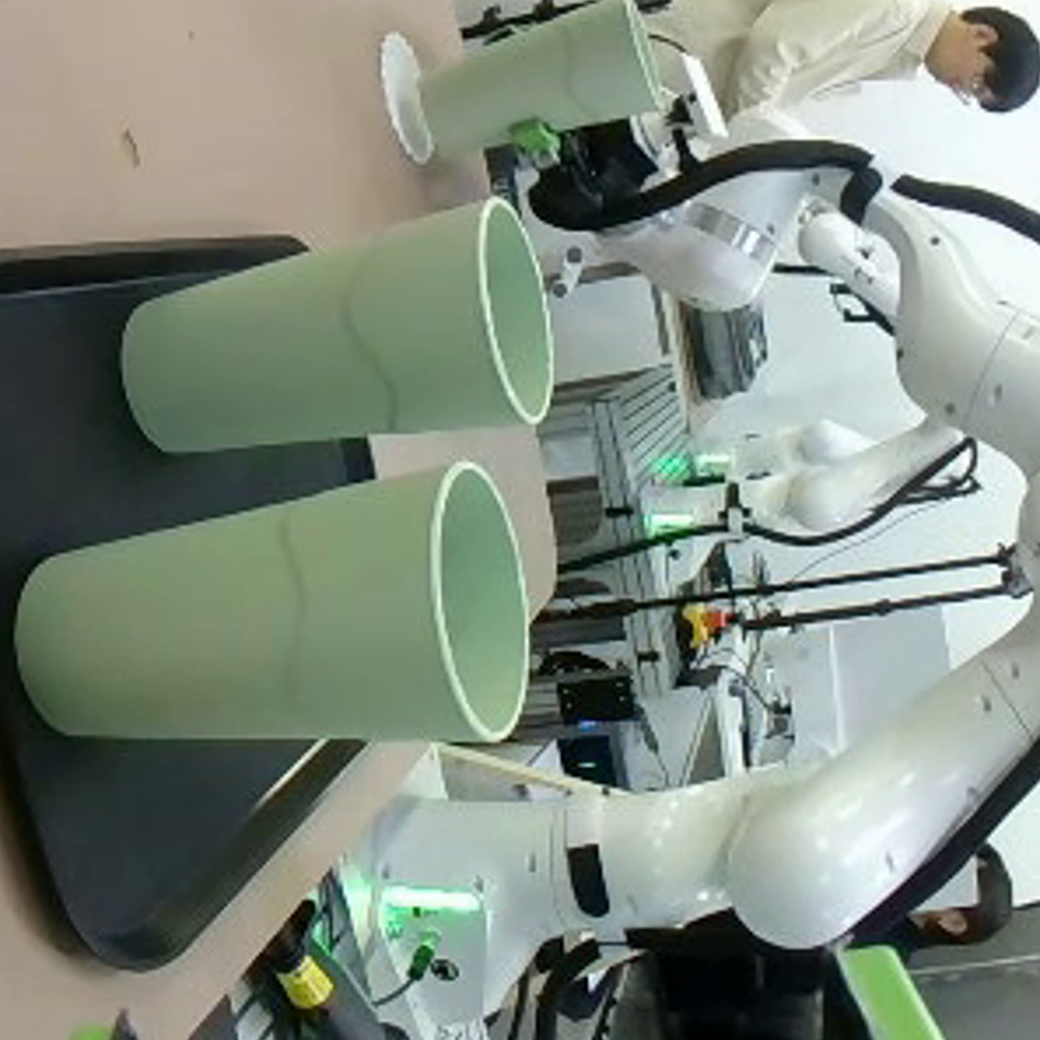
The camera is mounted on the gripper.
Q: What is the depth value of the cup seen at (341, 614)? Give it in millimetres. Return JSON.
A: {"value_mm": 353}
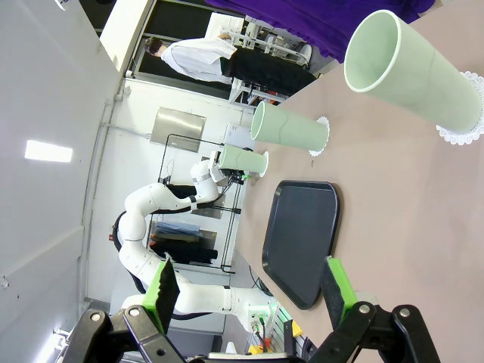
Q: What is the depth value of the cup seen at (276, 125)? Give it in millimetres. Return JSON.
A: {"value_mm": 566}
